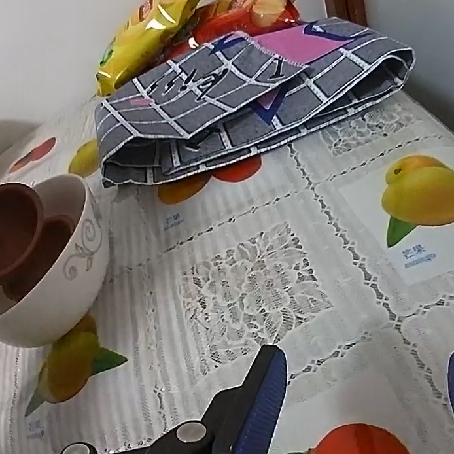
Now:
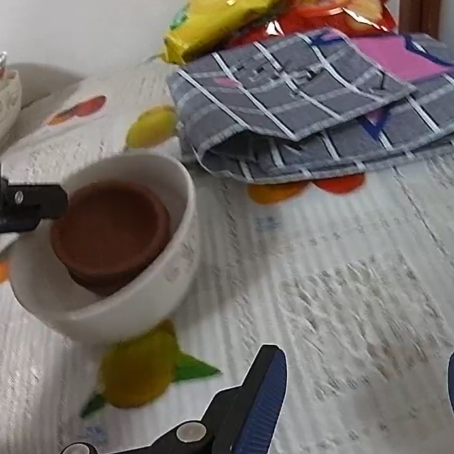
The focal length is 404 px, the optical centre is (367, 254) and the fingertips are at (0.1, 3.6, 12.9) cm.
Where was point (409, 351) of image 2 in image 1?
[285, 317]
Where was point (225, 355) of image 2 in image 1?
[132, 344]
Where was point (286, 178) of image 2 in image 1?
[182, 175]
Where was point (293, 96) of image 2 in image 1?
[197, 101]
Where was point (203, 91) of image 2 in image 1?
[114, 114]
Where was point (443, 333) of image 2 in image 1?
[316, 295]
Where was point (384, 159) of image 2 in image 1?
[277, 139]
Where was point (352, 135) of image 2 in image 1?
[247, 124]
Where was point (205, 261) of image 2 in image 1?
[120, 264]
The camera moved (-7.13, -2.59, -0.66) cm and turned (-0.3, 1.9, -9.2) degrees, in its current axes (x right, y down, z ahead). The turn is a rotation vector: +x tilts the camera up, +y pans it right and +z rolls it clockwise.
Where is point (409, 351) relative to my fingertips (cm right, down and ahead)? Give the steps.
In image 1: (285, 317)
Lens distortion: small
Without the rotation = (285, 317) rotated by (0.3, -1.9, 9.2) degrees = (262, 300)
Shift in x = 262 − 409 = -147 px
Pixels from centre = 262 − 367 = -105 px
Depth = (focal length × move right − pixels from centre × move ahead) / shift = (404 × (-7.13) − (-105) × (-0.66)) / (-147) = (-2880.52 − 69.3) / (-147) = -2949.82 / (-147) = 20.1 cm
Right of the camera ≈ 2.2 cm
Down from the camera ≈ 5.0 cm
Offset = (right, down, depth) − fingertips = (2.2, 5.0, 20.1) − (0.1, 3.6, 12.9) = (2.1, 1.4, 7.2) cm
Would closing now pinch that exact spot? no
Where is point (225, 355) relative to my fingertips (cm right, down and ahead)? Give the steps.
In image 1: (132, 344)
Lens distortion: too large to triangulate
Estimated depth ≈ 19.8 cm
Right of the camera ≈ -7.4 cm
Down from the camera ≈ 5.3 cm
Offset = (right, down, depth) − fingertips = (-7.4, 5.3, 19.8) − (0.1, 3.6, 12.9) = (-7.5, 1.7, 6.9) cm
Would closing now pinch that exact spot? no
